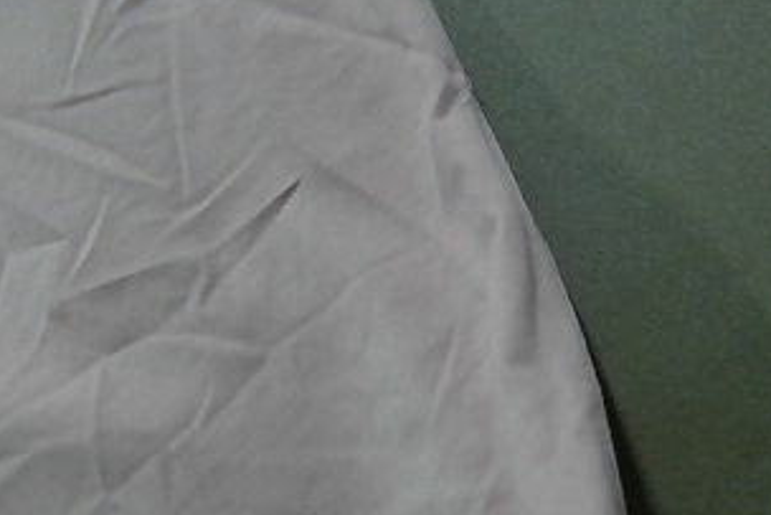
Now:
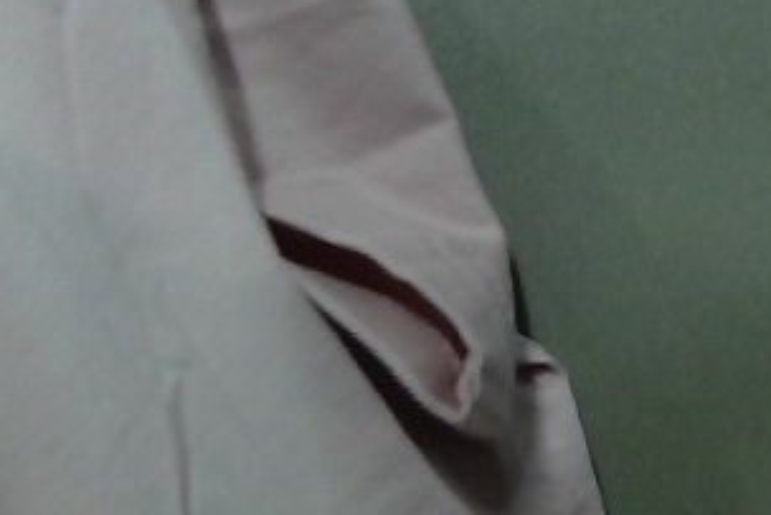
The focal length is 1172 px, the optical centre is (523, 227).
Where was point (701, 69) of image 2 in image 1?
out of view
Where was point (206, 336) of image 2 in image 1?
out of view
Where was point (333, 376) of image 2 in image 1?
out of view
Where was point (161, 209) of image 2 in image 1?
out of view
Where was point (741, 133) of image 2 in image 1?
out of view
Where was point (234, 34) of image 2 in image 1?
out of view
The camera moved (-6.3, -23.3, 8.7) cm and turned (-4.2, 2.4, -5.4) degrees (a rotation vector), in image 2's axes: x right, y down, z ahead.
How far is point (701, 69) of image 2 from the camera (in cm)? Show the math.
In image 1: out of view, so can't triangulate
Estimated depth ≈ 18.6 cm
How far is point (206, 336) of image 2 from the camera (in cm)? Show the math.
In image 1: out of view, so can't triangulate
Estimated depth ≈ 18.7 cm
